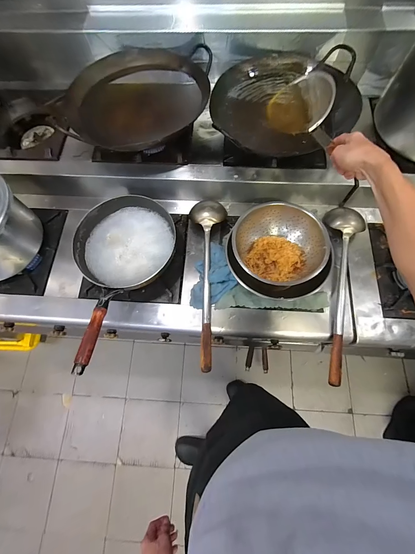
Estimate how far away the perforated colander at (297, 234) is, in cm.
68.9
